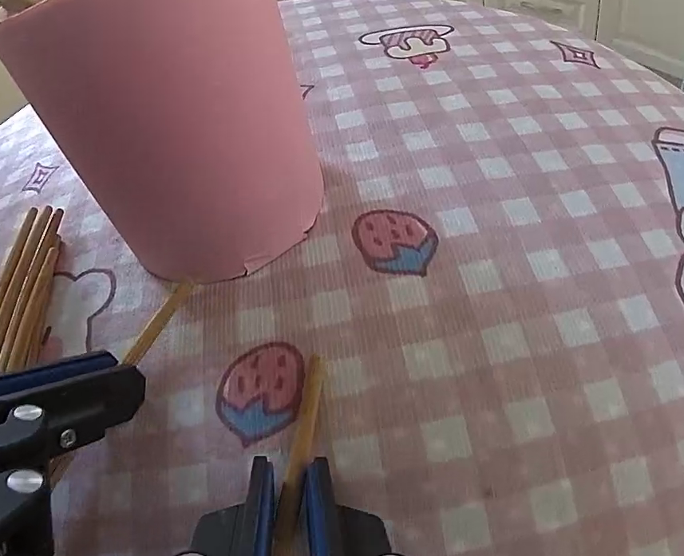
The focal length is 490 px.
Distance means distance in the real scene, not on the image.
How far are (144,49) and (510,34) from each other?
8.86 inches

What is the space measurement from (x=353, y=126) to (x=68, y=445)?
16.6cm

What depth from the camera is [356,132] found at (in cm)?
20.5

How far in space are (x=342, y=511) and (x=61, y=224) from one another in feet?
0.607

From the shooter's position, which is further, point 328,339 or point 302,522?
point 328,339

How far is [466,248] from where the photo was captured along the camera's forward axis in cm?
15.9

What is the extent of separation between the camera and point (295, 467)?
119 millimetres

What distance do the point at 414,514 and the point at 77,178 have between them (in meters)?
0.219

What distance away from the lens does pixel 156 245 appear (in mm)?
153

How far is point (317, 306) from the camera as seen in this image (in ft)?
0.501

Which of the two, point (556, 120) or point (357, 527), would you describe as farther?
point (556, 120)

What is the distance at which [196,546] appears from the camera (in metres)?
0.080

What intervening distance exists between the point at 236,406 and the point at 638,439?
0.115m

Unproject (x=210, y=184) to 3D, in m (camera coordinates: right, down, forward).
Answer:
(-0.037, -0.027, 0.135)

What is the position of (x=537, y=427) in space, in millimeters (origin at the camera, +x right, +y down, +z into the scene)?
(53, 38, 120)

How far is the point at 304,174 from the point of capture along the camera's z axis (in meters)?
0.161

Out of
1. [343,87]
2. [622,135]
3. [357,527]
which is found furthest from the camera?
[343,87]

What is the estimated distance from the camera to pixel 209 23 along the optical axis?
103 millimetres

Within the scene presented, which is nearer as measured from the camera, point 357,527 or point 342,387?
point 357,527

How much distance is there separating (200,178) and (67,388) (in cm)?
6.7

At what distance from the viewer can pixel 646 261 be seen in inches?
5.79

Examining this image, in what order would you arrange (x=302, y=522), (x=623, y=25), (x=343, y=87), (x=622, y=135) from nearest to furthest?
(x=302, y=522) < (x=622, y=135) < (x=343, y=87) < (x=623, y=25)

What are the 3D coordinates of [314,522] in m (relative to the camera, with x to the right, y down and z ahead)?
(-0.005, 0.047, 0.088)
